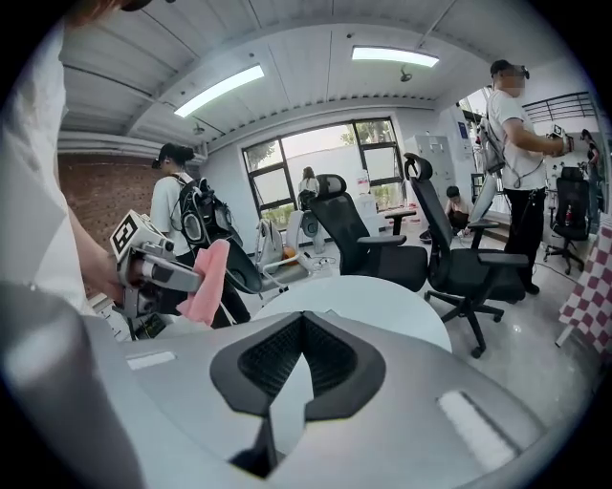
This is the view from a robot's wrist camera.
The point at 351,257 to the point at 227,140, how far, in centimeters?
~403.4 cm
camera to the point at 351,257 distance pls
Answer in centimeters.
Approximately 100.6 cm.
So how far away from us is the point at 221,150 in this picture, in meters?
3.079 m from the camera.
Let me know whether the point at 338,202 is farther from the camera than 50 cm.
Yes.
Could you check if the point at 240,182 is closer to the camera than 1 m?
No.
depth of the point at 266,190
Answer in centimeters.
Depth: 364.6 cm.
